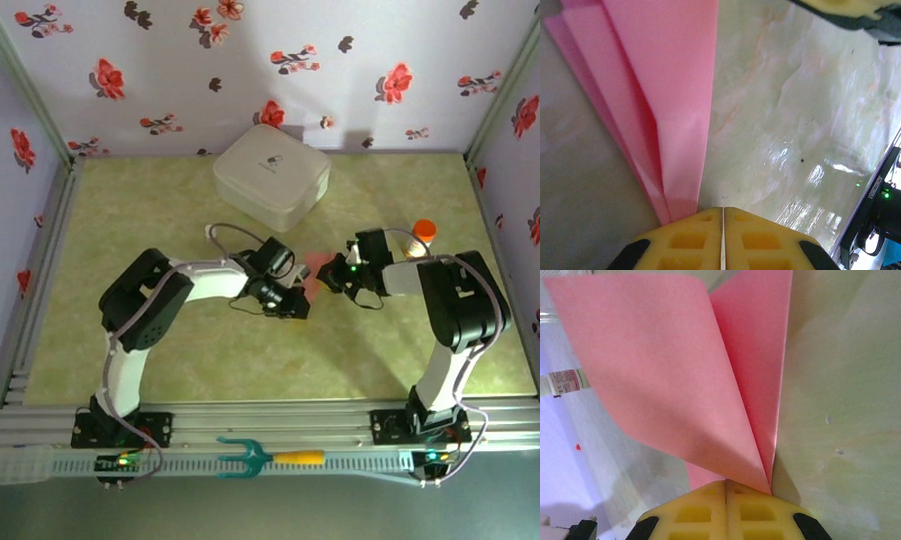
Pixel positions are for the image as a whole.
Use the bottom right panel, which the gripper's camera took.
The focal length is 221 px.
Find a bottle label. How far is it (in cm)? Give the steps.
Position in the image: (565, 381)
Edge pixels: (562, 371), (567, 392)
Size in pixels = sqrt((567 - 562)^2 + (392 - 371)^2) = 22 px
True size ≈ 2.7 cm
Distance from the camera = focal length * true size / size in pixels = 221 * 2.7 / 22 = 27.1 cm
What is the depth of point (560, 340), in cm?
33.0
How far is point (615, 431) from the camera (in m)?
0.225
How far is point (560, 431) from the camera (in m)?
0.650
